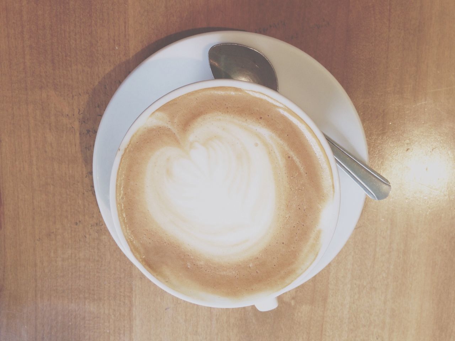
need width of the white coffee cup
A rough figure will do.
11 cm
Roughly how long would you say the metal spoon is? A rough figure will do.
12 cm
how wide would u say the coffee drink is
A rough figure will do.
11 cm
Set the gripper width for the white ceramic saucer: how wide is it? A rough figure will do.
14 cm
Estimate the distance from the camera to the white coffee cup. A rough figure will do.
23 cm
